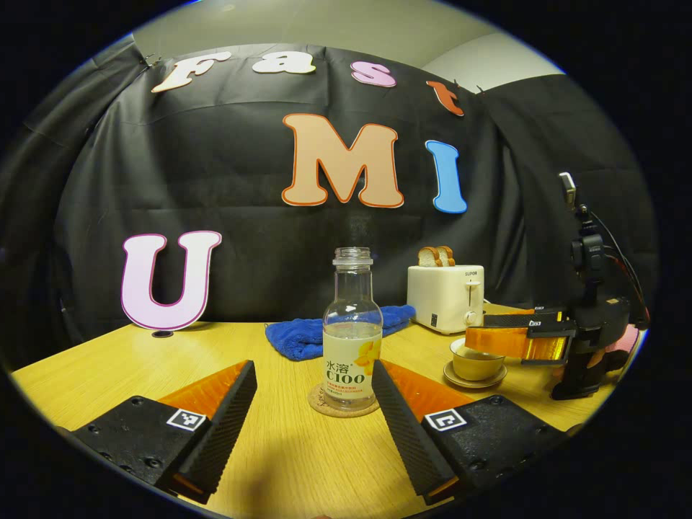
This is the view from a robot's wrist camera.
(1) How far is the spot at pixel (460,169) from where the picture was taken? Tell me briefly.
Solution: The depth of the spot at pixel (460,169) is 75.1 centimetres.
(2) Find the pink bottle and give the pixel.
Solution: I can't find the pink bottle in this picture.
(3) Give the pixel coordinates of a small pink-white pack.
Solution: This image doesn't seem to have a small pink-white pack in it.
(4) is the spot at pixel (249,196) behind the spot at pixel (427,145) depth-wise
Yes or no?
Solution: no
